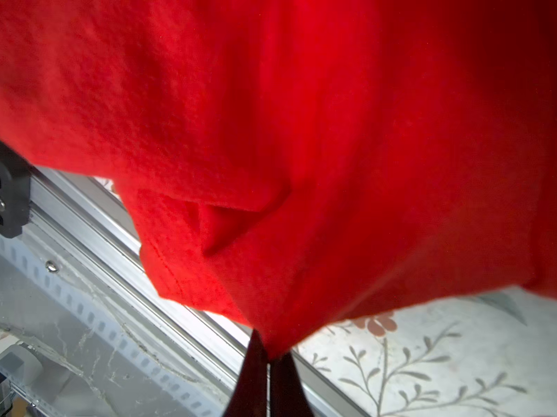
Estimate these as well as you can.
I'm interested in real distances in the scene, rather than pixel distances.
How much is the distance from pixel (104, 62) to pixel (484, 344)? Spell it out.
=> sixteen centimetres
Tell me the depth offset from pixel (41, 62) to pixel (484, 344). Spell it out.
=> three centimetres
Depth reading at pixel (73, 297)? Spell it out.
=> eighteen centimetres
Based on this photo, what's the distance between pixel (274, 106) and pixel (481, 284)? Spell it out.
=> nine centimetres
